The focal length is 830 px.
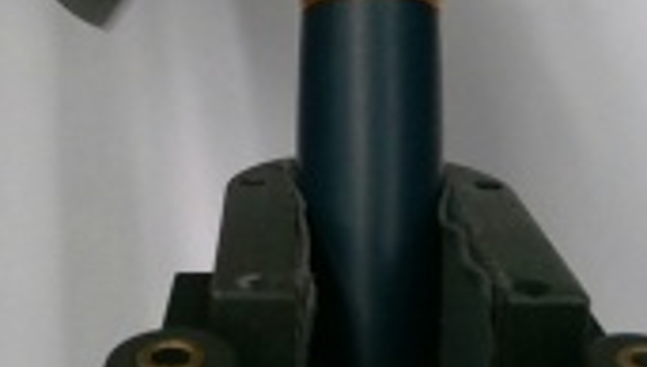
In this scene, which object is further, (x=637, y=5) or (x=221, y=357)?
(x=637, y=5)

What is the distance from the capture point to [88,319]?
0.194 metres

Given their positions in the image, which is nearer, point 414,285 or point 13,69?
point 414,285

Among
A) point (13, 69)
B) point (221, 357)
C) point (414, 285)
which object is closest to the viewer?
point (221, 357)

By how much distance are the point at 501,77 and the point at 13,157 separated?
0.446 feet

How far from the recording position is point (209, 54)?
0.233 m

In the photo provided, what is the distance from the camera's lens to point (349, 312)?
3.50 inches

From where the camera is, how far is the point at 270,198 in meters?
0.092

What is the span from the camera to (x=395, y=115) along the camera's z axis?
9.0cm

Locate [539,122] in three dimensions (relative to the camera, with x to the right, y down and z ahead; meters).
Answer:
(0.059, -0.017, 0.229)

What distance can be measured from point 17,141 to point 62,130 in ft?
0.040

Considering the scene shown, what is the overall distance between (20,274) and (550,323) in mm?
157

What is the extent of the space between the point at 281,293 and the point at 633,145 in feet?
0.588

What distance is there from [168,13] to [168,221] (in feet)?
0.223

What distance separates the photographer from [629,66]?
24.0 cm

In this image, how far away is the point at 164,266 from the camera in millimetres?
201

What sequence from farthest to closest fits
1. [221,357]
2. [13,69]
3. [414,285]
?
[13,69] → [414,285] → [221,357]

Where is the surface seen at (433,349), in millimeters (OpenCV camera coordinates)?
(12, 18, 90)

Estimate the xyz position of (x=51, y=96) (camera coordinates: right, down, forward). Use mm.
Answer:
(-76, -24, 223)

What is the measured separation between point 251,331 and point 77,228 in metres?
0.144

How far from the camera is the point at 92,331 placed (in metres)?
0.193

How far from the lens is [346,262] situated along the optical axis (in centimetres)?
9.0
